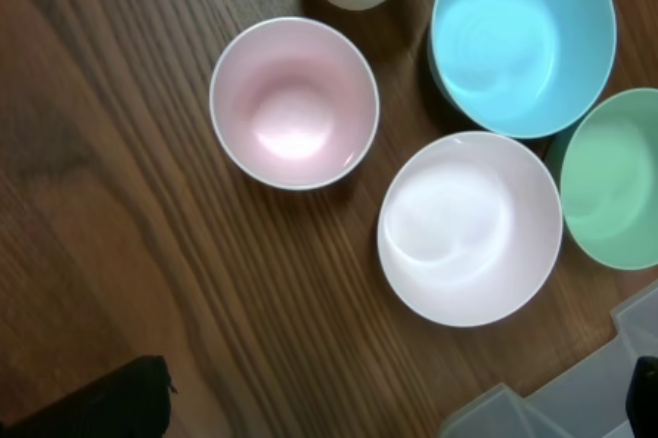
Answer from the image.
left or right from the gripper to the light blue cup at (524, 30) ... right
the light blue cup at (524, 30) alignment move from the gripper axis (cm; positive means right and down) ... [8.3, -4.0]
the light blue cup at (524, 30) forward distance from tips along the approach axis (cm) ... 27.4
